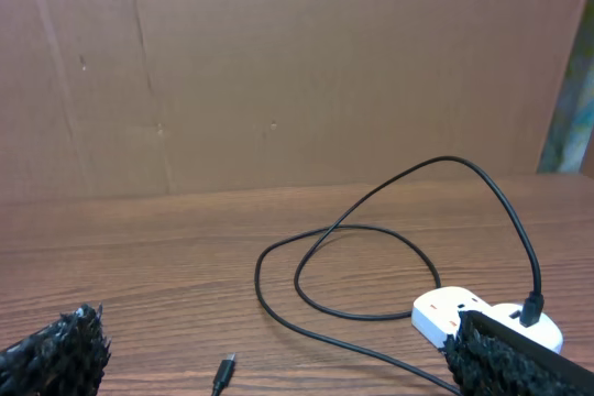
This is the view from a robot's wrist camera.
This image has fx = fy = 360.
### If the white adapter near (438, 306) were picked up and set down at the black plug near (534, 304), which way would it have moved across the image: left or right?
Right

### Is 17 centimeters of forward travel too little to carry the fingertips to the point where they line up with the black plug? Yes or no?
No

